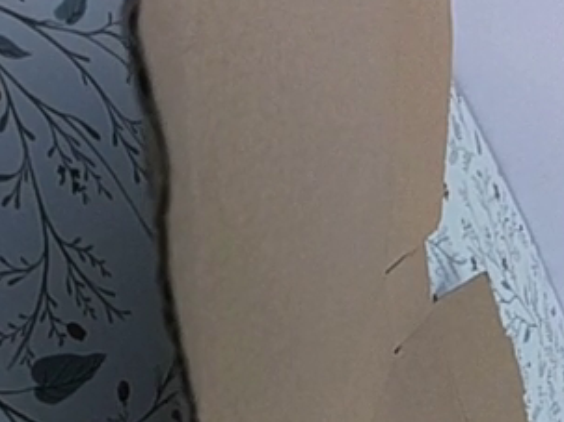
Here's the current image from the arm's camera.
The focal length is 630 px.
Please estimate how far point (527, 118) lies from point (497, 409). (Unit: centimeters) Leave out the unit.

28.6

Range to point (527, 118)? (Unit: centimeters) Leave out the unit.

61.0

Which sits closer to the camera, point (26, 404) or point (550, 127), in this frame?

point (26, 404)

